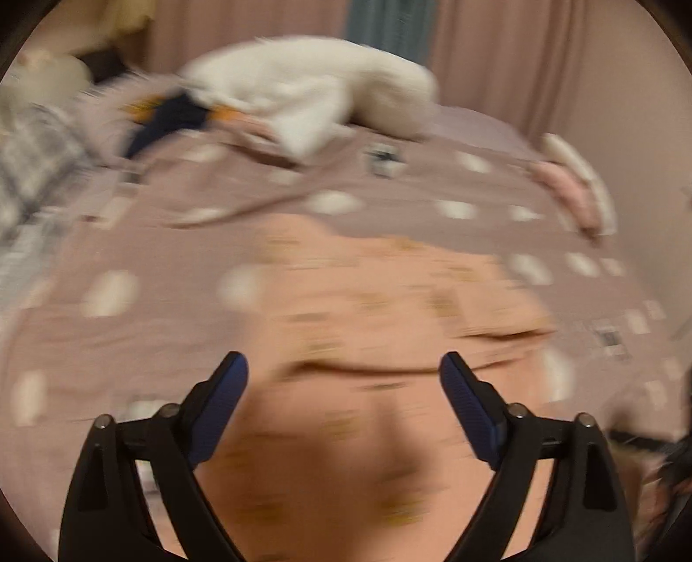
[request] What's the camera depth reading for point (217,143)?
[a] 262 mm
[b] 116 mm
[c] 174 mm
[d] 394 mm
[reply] [d]
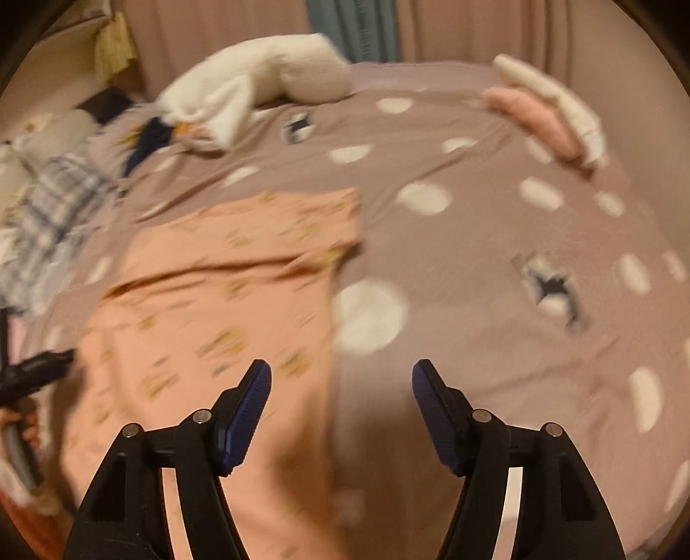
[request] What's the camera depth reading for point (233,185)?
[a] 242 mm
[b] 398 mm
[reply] [b]
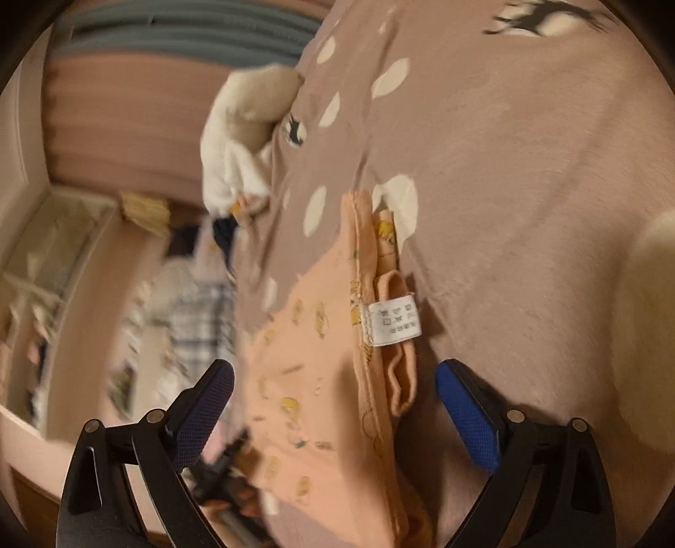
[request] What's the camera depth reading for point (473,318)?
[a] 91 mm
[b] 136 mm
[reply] [a]
